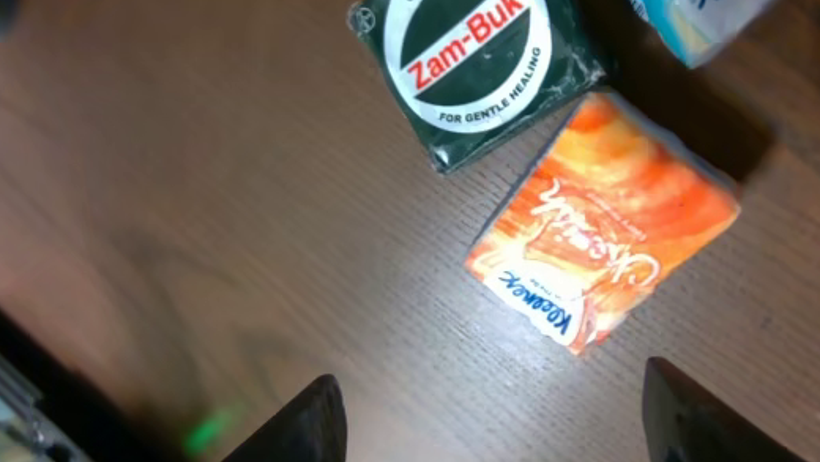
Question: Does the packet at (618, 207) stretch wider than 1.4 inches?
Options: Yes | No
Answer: Yes

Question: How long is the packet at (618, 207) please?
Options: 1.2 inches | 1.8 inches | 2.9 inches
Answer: 2.9 inches

